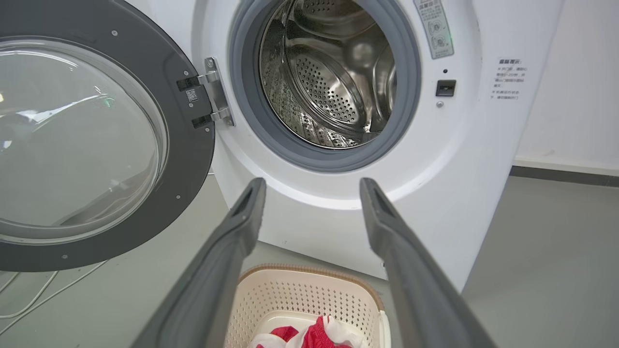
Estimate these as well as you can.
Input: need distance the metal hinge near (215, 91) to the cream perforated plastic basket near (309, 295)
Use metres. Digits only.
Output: 0.486
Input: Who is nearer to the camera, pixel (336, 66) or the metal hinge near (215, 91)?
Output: metal hinge near (215, 91)
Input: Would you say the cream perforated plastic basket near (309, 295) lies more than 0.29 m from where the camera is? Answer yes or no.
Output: Yes
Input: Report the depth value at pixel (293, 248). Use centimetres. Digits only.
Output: 68.1
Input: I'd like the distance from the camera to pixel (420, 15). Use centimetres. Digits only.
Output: 29.6
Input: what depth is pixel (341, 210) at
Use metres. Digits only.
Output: 0.514
